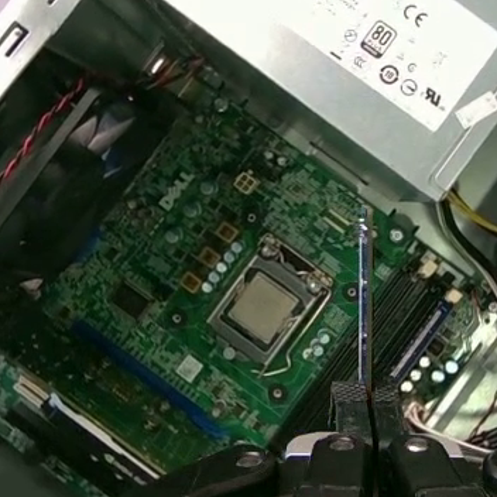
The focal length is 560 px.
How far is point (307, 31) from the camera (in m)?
0.198
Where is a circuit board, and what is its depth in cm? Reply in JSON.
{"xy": [228, 209], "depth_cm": 33.7}
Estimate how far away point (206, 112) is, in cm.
33.8
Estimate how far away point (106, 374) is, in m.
0.301
